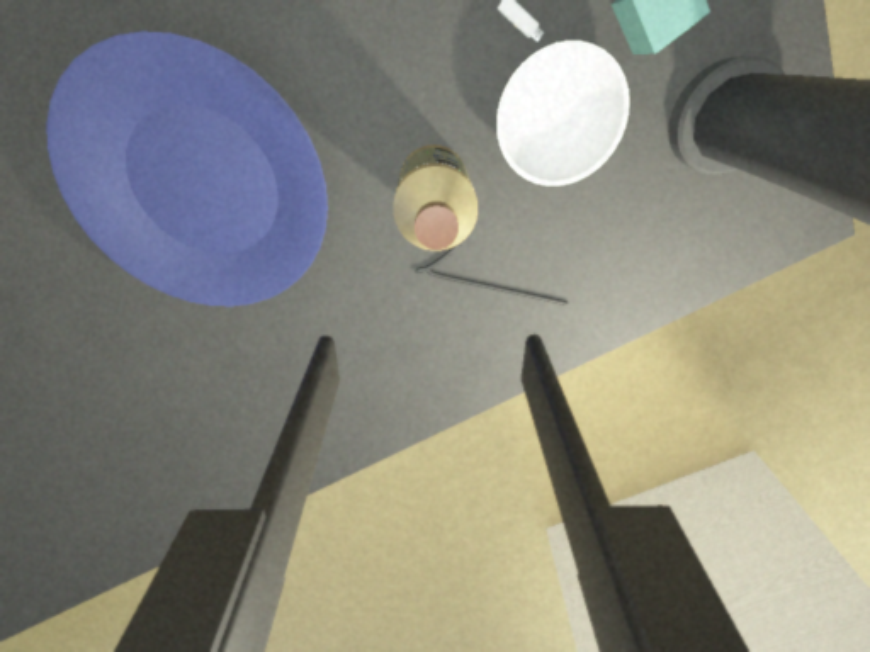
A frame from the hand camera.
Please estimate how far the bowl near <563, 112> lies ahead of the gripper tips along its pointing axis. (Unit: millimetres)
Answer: 274
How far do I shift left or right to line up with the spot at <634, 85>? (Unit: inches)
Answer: 7 right
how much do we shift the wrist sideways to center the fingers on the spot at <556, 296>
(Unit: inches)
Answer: 5 right
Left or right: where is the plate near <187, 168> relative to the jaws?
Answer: left
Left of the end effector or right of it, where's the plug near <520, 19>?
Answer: right
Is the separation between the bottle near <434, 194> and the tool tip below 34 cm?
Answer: yes
